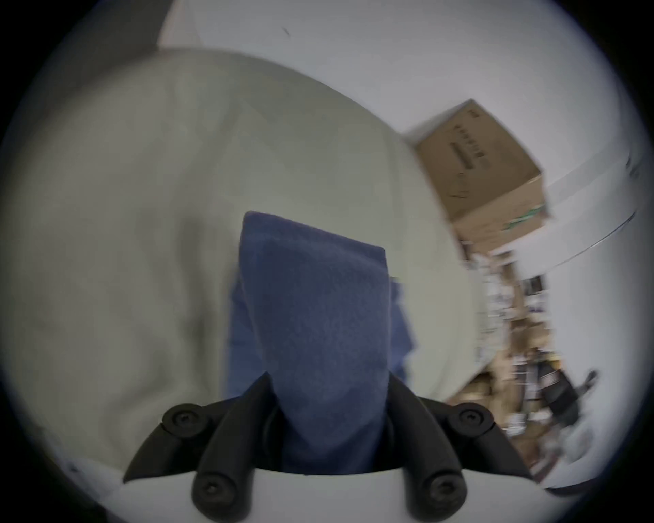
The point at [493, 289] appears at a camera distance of 669 mm.
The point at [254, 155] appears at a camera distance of 249 mm.
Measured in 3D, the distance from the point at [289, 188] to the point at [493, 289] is 940 mm.
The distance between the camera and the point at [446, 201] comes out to 739 mm.
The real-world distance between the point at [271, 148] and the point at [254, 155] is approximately 40 mm.
